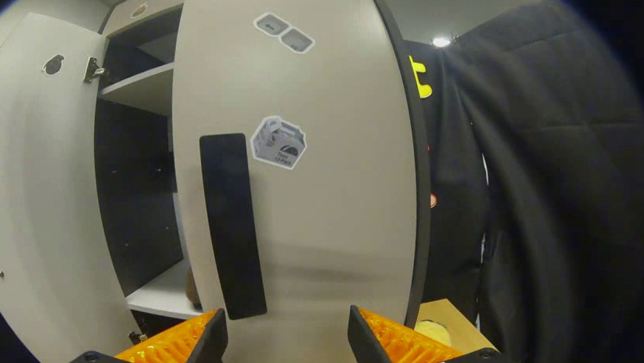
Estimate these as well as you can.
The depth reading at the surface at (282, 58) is 20.7 centimetres.
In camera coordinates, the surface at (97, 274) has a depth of 26.0 centimetres.
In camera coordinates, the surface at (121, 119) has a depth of 38.1 centimetres.
